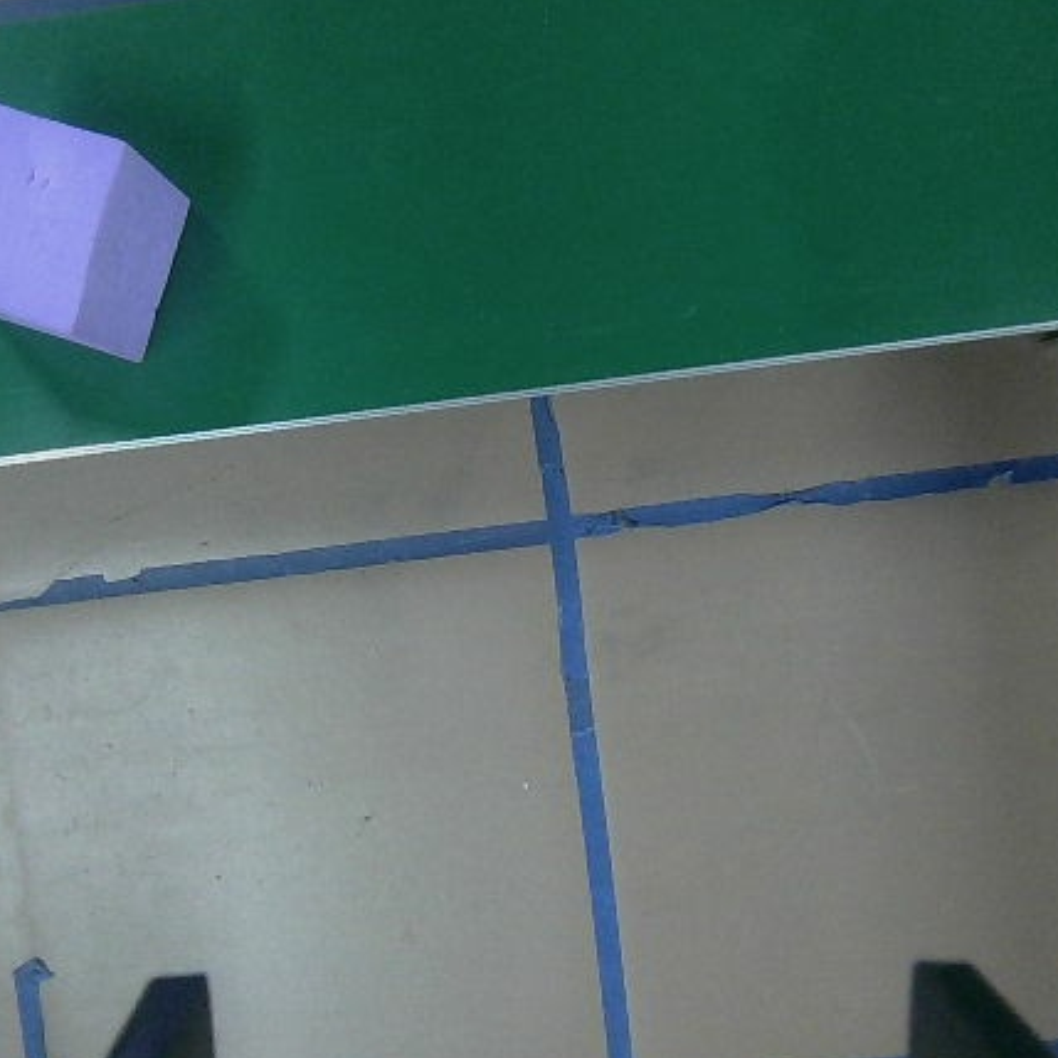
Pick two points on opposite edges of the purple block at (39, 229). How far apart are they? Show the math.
Actual span ≈ 6.3 cm
Endpoints: (10, 324), (72, 126)
Apparent span = sqrt((72 - 10)^2 + (324 - 126)^2) = 207 px
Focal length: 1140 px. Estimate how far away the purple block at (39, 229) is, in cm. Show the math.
Distance from the camera = focal length * actual span / apparent span = 1140 * 6.3 / 207 = 34.7 cm
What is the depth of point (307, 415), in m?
0.402
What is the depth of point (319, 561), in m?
0.480
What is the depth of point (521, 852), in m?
0.484
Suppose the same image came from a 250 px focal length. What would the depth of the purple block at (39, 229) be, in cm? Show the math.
Distance from the camera = focal length * actual span / apparent span = 250 * 6.3 / 207 = 7.6 cm
